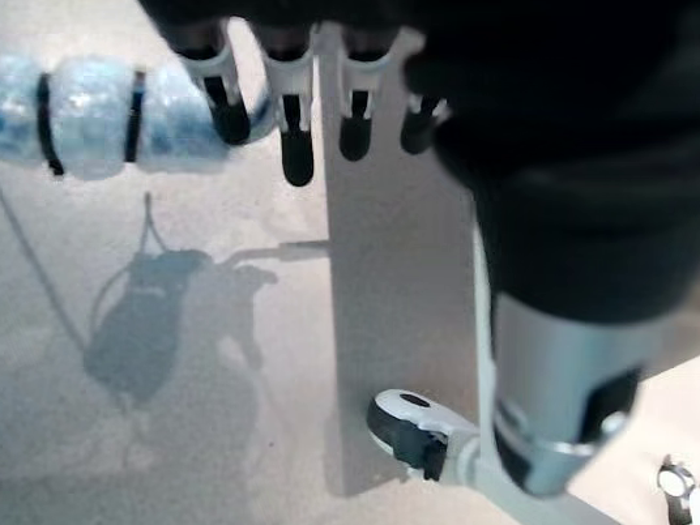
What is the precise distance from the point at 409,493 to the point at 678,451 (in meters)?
0.87

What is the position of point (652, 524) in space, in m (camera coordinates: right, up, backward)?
(0.765, -0.664, -1.005)

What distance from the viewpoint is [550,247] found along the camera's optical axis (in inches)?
2.79

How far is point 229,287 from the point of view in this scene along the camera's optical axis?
47.9 cm

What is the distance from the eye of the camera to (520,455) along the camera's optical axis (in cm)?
10.3

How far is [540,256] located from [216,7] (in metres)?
0.08

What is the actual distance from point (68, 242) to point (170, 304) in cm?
11.4

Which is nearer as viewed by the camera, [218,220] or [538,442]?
[538,442]

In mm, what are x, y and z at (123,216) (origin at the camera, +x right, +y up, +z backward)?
(-239, 48, -428)

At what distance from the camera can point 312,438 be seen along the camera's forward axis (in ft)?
1.76

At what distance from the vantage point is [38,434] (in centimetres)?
39.5

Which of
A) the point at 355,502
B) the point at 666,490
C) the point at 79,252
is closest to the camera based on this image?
the point at 79,252

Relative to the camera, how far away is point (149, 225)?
439 mm

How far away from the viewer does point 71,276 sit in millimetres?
407

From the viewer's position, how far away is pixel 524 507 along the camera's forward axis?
1.301ft

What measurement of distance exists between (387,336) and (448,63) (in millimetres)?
542

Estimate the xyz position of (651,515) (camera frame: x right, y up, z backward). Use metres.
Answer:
(0.754, -0.635, -0.998)

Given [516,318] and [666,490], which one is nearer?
[516,318]

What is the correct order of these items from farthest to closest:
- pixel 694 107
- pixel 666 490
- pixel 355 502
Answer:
pixel 666 490 > pixel 355 502 > pixel 694 107

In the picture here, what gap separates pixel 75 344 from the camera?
409 mm

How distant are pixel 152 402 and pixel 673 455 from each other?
1.24 m

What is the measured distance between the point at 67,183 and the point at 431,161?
45.4cm

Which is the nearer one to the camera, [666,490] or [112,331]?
[112,331]
